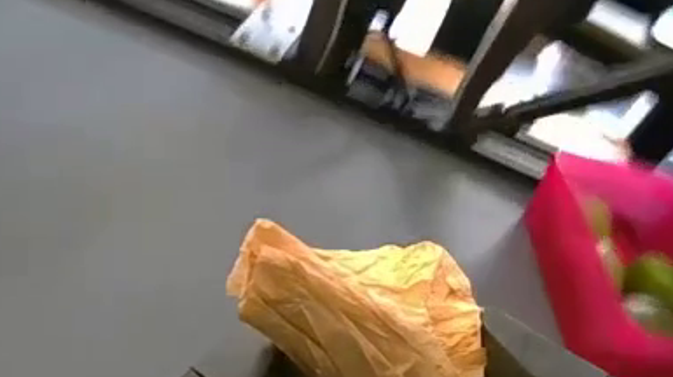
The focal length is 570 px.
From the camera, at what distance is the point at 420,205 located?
463 mm

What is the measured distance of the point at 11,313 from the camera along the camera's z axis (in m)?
0.285

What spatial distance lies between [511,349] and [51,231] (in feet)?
1.037

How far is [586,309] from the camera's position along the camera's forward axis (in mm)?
382

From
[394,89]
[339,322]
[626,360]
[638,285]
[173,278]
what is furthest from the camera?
[394,89]

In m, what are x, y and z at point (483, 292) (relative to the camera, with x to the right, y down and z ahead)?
(0.107, 0.077, 0.414)

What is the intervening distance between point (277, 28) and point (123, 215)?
26.7 cm

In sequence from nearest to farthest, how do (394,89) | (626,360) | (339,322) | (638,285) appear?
(339,322) → (626,360) → (638,285) → (394,89)

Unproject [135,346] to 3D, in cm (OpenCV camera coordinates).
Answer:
(-10.9, 8.5, 29.5)

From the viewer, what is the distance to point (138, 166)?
391 mm

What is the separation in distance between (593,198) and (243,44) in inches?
13.05

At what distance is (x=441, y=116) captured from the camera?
20.93 inches

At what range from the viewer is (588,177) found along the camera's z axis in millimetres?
491

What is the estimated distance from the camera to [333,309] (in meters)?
0.086

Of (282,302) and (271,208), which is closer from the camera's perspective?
(282,302)

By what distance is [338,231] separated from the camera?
0.410 meters

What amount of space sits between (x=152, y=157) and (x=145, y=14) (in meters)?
0.188

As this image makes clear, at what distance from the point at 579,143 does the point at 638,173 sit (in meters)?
0.111

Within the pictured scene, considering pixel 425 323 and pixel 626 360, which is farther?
pixel 626 360

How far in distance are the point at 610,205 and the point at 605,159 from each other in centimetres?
4.9

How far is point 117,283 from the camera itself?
1.048ft

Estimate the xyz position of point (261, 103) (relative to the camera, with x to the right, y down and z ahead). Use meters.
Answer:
(-0.065, -0.072, 0.491)

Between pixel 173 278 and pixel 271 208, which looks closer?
pixel 173 278
